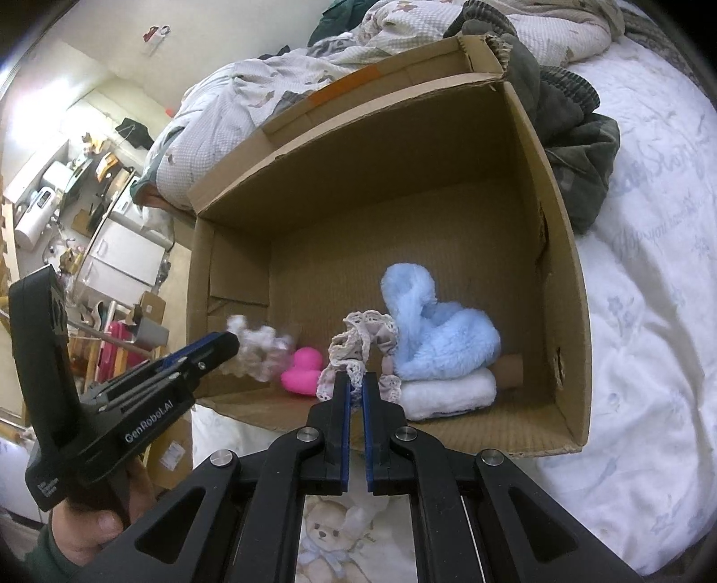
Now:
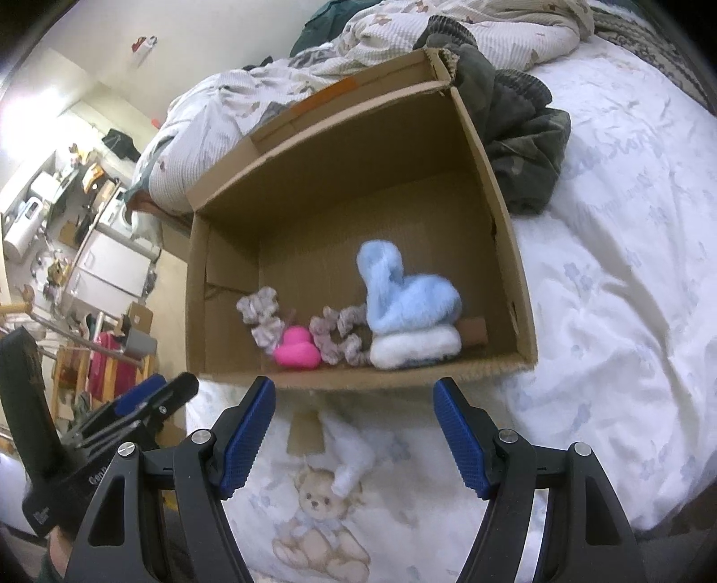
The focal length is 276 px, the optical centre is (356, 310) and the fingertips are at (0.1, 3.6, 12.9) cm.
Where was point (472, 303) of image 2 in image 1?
[510, 340]
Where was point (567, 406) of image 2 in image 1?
[596, 462]
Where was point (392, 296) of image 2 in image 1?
[422, 336]
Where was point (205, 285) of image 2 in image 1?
[208, 298]
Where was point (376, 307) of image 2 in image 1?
[404, 348]
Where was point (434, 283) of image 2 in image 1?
[473, 323]
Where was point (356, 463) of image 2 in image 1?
[369, 504]
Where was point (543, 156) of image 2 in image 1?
[594, 170]
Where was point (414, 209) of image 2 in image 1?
[447, 223]
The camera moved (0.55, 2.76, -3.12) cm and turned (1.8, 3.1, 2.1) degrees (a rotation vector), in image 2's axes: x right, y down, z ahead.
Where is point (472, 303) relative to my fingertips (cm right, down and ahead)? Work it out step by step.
Match in image 1: (510, 340)
Lens distortion: large, but it mostly cancels out here
Corrected for the turn = (510, 340) rotated by (-1.8, -3.1, -2.1) degrees = (493, 343)
Shift in y = 343 - 303 = 40 px
Pixels from centre = 343 - 310 = 33 px
Depth = (focal length × move down - pixels from centre × move ahead) / shift = (276 × 2.76 - 33 × (-3.12)) / 40 = (761.76 - (-102.96)) / 40 = 864.72 / 40 = 21.6 cm
Right of the camera ≈ 9.7 cm
Down from the camera ≈ -0.6 cm
Offset = (right, down, depth) - fingertips = (9.7, -0.6, 21.6) - (0.1, 3.6, 12.9) = (9.6, -4.2, 8.7) cm
Is that point where the fingertips would close? no
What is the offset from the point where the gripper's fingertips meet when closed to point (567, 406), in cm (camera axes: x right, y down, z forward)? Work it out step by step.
Match in image 1: (596, 462)
Lens distortion: too large to triangulate
Depth ≈ 14.0 cm
Right of the camera ≈ 14.5 cm
Down from the camera ≈ 6.6 cm
Offset = (right, down, depth) - fingertips = (14.5, 6.6, 14.0) - (0.1, 3.6, 12.9) = (14.4, 3.0, 1.1) cm
Is that point where the fingertips would close? no
